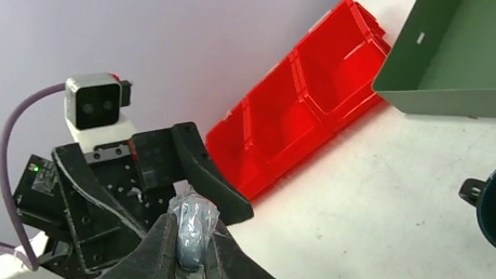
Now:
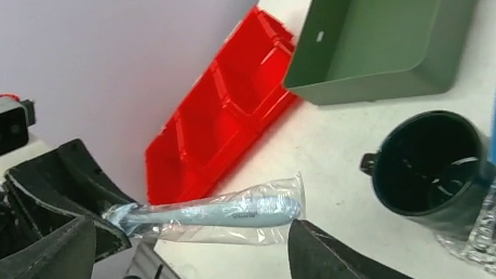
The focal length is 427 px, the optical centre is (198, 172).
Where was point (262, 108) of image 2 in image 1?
[342, 108]
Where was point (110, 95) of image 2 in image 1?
[180, 74]
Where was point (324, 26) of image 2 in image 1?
[427, 27]
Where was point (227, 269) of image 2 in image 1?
[280, 271]
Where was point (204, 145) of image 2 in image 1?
[271, 138]
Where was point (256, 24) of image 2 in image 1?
[347, 16]
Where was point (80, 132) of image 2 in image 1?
[145, 108]
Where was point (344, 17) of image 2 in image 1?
[450, 20]
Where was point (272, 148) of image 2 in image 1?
[347, 152]
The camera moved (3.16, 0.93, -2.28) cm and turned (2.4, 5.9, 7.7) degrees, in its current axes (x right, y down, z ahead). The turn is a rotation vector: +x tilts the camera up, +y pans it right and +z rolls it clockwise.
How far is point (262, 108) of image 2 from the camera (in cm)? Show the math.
Same point in image 1: (342, 108)
Lens distortion: small
Without the rotation = (342, 108) rotated by (-2.4, -5.9, -7.7) degrees = (286, 112)
Parallax in x = 286 - 262 = 24 px
Pixels from centre = 286 - 198 = 88 px
Depth = (focal length * move right - pixels from centre * move ahead) / parallax = (427 * 3.16 - 88 * (-2.28)) / 24 = (1349.32 - (-200.64)) / 24 = 1549.96 / 24 = 64.6 cm
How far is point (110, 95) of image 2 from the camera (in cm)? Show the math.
Same point in image 1: (180, 74)
Lens distortion: small
Without the rotation = (180, 74) rotated by (-2.4, -5.9, -7.7) degrees = (124, 98)
Parallax in x = 124 - 110 = 14 px
Pixels from centre = 124 - 198 = -74 px
Depth = (focal length * move right - pixels from centre * move ahead) / parallax = (427 * 3.16 - (-74) * (-2.28)) / 14 = (1349.32 - 168.72) / 14 = 1180.6 / 14 = 84.3 cm
